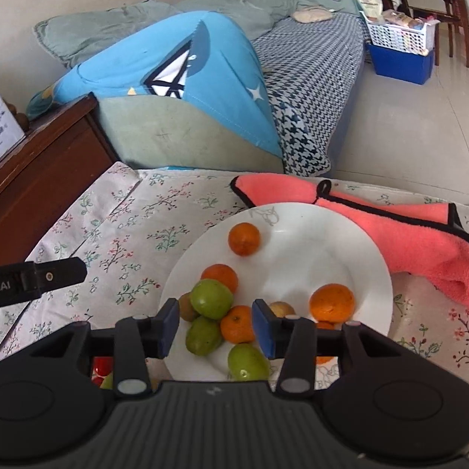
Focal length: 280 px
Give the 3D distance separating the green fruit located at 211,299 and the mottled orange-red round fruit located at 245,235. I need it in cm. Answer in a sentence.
Between the green fruit located at 211,299 and the mottled orange-red round fruit located at 245,235, the distance is 7.3 centimetres.
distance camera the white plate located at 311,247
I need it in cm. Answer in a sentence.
The range from the camera to the white plate located at 311,247 is 24.1 centimetres.
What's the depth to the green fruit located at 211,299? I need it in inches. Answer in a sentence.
Looking through the camera, the green fruit located at 211,299 is about 8.0 inches away.
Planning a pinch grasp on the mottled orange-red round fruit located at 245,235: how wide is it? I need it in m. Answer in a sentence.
The true width of the mottled orange-red round fruit located at 245,235 is 0.030 metres.
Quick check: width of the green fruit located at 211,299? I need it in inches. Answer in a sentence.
To grasp the green fruit located at 211,299, the gripper must open about 1.3 inches.
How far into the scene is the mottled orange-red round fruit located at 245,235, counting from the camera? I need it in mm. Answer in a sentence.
Relative to the camera, the mottled orange-red round fruit located at 245,235 sits at a depth of 250 millimetres.
